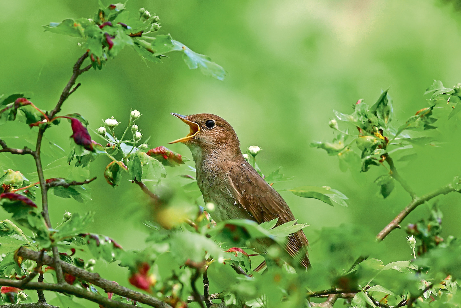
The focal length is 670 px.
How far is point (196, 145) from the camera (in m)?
0.529
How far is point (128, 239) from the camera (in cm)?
70.0
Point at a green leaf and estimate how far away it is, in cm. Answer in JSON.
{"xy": [321, 194], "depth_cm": 40.5}
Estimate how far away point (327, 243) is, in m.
0.259
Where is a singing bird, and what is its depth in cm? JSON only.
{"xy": [234, 178], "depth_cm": 49.8}
